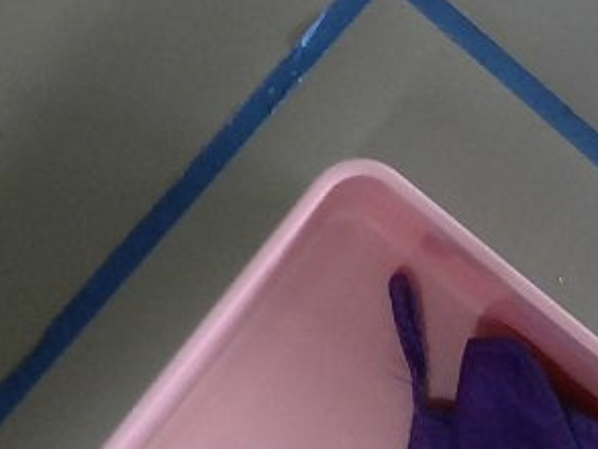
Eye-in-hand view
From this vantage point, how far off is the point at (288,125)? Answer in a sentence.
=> It's about 348 mm away.
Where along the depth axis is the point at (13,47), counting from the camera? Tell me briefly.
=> About 349 mm.
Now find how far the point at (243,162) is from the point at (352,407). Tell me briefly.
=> ~97 mm
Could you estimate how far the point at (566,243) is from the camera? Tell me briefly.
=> About 348 mm.
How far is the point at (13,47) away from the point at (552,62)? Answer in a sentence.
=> My estimate is 197 mm.
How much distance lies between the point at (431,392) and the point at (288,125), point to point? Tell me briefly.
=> Close to 111 mm.
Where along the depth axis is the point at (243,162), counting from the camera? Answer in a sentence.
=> The point at (243,162) sits about 349 mm away.
